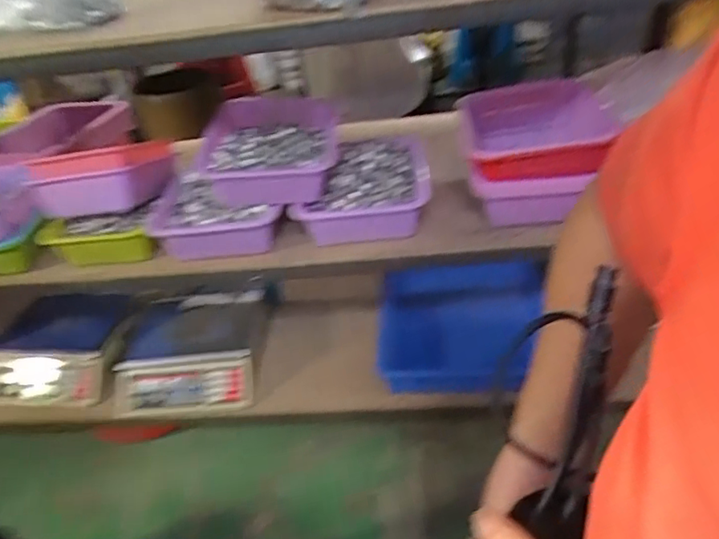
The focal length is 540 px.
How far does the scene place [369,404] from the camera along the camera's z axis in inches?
44.78

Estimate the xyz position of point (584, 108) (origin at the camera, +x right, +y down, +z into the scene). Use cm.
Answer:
(34.0, -24.3, 81.7)

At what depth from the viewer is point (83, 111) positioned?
1.249 m

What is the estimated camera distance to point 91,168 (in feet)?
2.765

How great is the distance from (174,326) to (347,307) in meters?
0.405

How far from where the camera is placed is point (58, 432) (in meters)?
1.302

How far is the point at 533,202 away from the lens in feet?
2.610

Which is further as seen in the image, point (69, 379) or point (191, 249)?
point (69, 379)

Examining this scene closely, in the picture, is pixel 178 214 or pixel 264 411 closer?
pixel 178 214

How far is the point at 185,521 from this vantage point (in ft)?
3.679

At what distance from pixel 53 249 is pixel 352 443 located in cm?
74.2

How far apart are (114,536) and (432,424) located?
70.0cm

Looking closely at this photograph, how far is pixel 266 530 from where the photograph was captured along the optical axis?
1.110 m

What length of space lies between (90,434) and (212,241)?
2.396ft

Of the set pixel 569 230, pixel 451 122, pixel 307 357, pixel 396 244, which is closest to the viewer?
pixel 569 230

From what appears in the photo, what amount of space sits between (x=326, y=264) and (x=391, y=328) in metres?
0.354

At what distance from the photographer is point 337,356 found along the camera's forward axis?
3.889 ft

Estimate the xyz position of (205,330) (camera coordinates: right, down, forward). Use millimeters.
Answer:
(-357, 140, 1250)

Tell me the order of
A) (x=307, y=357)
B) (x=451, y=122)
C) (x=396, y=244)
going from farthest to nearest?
1. (x=307, y=357)
2. (x=451, y=122)
3. (x=396, y=244)

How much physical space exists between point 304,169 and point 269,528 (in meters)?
0.752

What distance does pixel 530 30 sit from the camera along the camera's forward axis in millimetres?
1923

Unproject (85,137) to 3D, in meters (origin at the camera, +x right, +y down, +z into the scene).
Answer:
(-0.571, -0.275, 1.127)

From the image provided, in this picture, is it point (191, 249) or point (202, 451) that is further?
point (202, 451)
